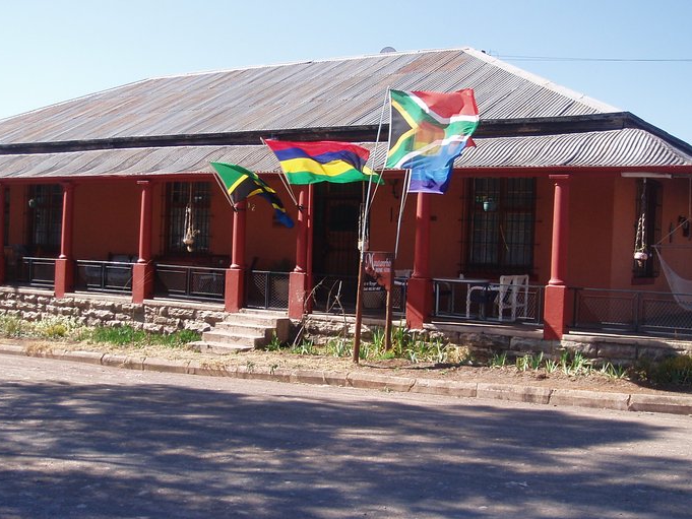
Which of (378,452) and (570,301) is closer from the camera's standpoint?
(378,452)

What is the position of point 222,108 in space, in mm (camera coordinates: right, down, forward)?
(-2949, -3601, 20894)

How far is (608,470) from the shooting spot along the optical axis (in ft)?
24.6

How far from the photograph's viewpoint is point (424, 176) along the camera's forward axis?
13090mm

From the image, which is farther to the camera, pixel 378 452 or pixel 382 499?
pixel 378 452

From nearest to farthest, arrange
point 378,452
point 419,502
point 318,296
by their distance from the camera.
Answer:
point 419,502, point 378,452, point 318,296

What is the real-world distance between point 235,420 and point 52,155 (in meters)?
13.6

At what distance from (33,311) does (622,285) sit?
40.8ft

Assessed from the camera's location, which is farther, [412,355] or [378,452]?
[412,355]

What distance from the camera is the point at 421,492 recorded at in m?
6.68

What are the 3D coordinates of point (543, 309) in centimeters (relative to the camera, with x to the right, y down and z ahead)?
(332, 84, 1491)

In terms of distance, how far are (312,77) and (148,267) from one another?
6.93 m

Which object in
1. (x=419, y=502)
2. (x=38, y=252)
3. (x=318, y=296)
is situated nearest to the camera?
(x=419, y=502)

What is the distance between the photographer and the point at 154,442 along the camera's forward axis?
27.3 ft

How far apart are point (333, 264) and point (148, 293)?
151 inches

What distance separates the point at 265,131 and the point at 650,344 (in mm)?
8708

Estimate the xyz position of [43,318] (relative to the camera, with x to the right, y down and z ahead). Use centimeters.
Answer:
(-662, 129, 1913)

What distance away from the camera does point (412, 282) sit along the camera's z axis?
14495 millimetres

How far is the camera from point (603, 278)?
49.9ft

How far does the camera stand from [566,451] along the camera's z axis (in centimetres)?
830

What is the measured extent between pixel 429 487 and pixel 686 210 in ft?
41.9

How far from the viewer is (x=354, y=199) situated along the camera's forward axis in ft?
59.3

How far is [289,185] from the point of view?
52.1ft
